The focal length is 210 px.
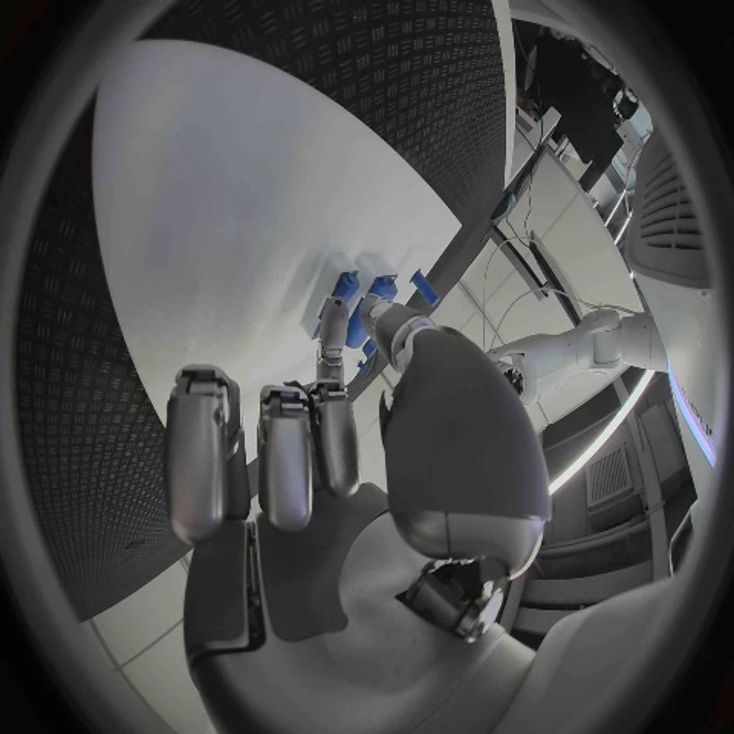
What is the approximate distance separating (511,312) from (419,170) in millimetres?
1558

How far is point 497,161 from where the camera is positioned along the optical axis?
7.86 inches

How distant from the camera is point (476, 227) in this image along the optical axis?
41.7 centimetres

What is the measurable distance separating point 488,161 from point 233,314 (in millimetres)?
308

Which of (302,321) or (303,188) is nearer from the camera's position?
(303,188)

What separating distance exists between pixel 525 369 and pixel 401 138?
0.400 metres

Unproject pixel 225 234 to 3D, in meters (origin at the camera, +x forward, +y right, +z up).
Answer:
(0.061, -0.051, 0.039)

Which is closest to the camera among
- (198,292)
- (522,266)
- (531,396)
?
(198,292)

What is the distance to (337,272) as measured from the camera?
0.390 feet

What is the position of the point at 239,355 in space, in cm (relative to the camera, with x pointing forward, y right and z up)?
(11.5, -7.6, 0.5)

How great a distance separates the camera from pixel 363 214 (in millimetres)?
113

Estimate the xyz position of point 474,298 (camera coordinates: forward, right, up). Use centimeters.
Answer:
(141.3, 87.3, 41.4)

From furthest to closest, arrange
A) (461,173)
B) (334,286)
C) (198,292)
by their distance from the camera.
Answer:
(461,173)
(334,286)
(198,292)

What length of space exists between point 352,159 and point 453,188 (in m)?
0.161

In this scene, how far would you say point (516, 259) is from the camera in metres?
0.705

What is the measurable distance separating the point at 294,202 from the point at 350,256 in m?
0.063

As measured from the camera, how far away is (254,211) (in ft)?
0.212

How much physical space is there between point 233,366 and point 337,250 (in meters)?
0.089

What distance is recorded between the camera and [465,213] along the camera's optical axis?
26.8cm

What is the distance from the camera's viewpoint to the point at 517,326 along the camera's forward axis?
1.257m

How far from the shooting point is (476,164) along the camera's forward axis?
16.9 cm

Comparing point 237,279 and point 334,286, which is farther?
point 334,286

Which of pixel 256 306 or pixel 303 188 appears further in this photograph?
pixel 256 306
